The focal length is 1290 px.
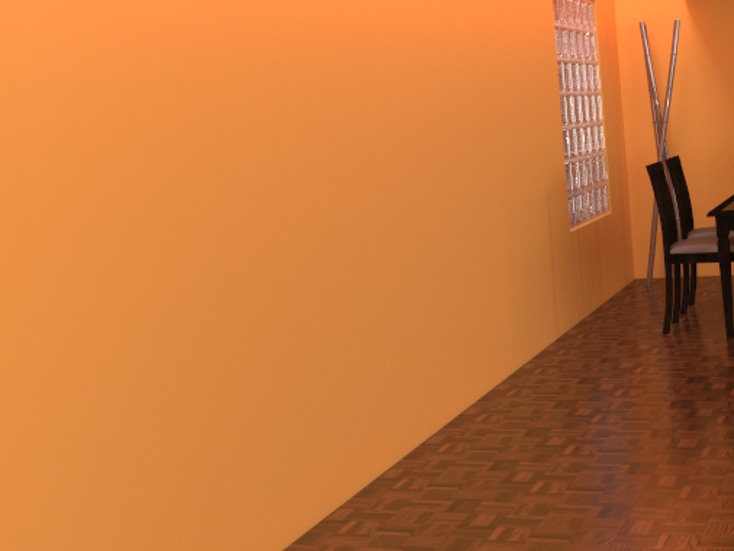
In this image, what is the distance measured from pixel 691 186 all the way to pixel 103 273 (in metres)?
5.92

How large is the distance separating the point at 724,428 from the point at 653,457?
1.34ft

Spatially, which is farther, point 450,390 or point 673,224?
point 673,224

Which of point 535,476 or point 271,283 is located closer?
point 271,283

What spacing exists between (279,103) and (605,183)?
439 centimetres

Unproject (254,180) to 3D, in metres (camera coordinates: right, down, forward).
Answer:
(-0.29, -0.25, 3.31)

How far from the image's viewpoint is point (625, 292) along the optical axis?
25.0 feet

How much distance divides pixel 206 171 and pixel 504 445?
1.66 m

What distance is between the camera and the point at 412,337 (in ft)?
14.3

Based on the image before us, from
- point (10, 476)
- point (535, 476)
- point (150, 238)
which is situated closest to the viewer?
point (10, 476)

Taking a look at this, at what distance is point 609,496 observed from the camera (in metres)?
3.62

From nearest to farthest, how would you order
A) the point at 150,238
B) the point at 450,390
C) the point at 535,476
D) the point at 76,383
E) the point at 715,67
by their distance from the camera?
1. the point at 76,383
2. the point at 150,238
3. the point at 535,476
4. the point at 450,390
5. the point at 715,67

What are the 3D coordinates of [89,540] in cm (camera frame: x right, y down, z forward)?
(-55, 53, 258)

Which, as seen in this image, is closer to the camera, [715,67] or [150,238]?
[150,238]

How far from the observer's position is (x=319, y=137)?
146 inches

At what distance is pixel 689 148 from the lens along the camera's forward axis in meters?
7.94

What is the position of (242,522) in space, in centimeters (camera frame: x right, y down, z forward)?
(-31, 61, 319)

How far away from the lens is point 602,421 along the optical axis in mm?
4494

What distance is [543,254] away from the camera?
6045mm

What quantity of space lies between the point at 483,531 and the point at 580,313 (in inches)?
135

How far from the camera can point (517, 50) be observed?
5.78 meters

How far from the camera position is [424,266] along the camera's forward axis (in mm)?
4499

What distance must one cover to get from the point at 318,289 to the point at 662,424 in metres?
1.42
